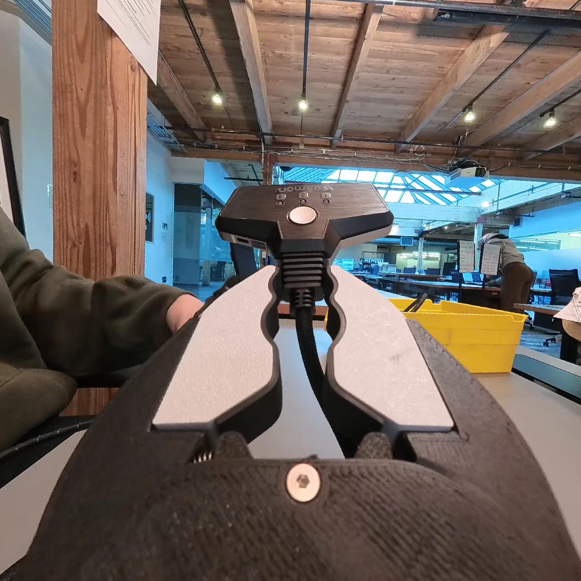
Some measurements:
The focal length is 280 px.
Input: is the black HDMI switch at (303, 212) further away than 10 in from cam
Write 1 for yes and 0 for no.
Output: 0
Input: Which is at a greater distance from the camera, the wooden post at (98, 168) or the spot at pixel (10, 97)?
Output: The spot at pixel (10, 97)
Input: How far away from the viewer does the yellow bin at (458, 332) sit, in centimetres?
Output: Approx. 43.7 cm
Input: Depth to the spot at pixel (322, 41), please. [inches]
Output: Approx. 123.5 in
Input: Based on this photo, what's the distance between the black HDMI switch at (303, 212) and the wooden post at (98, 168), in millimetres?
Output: Approx. 900 mm
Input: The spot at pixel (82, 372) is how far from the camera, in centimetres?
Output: Approx. 37.8 cm
